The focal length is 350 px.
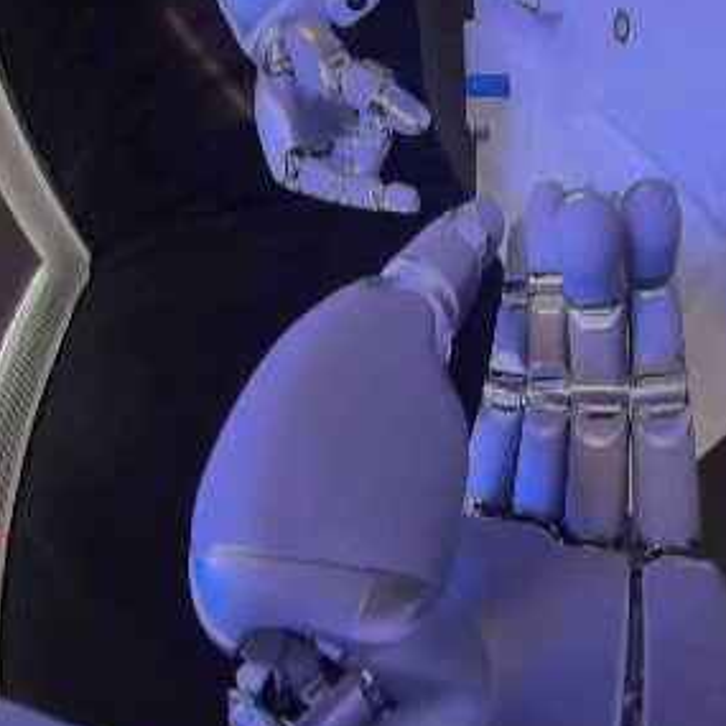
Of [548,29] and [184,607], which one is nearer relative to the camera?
[548,29]

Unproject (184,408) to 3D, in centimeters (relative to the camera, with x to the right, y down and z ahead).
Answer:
(-47.7, 10.4, 87.9)

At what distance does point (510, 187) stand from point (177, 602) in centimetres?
87.0

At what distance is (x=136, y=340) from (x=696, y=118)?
1.33m

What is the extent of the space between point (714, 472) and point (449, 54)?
0.51 meters

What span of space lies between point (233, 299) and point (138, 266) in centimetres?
60.6

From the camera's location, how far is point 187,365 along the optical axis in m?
0.94

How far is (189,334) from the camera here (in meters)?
1.00

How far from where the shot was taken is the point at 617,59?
0.11 m

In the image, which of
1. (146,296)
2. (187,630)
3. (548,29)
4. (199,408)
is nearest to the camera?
(548,29)

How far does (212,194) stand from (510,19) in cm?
136.4

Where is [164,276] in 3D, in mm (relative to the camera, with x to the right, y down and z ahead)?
(-738, -229, 1168)

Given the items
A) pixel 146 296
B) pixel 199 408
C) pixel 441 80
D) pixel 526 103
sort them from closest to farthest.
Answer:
pixel 526 103, pixel 441 80, pixel 199 408, pixel 146 296

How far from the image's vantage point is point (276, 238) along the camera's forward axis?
3.611ft

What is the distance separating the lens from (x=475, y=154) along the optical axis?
1.315 feet

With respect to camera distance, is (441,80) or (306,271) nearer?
(441,80)

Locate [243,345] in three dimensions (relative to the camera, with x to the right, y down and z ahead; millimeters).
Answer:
(-324, -33, 922)

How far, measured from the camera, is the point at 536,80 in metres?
0.20

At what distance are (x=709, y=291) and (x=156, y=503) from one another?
994mm

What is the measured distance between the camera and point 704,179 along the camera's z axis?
0.267 feet

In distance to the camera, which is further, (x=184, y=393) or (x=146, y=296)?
(x=146, y=296)

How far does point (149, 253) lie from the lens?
1.28 metres

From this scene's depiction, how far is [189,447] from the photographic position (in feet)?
2.70
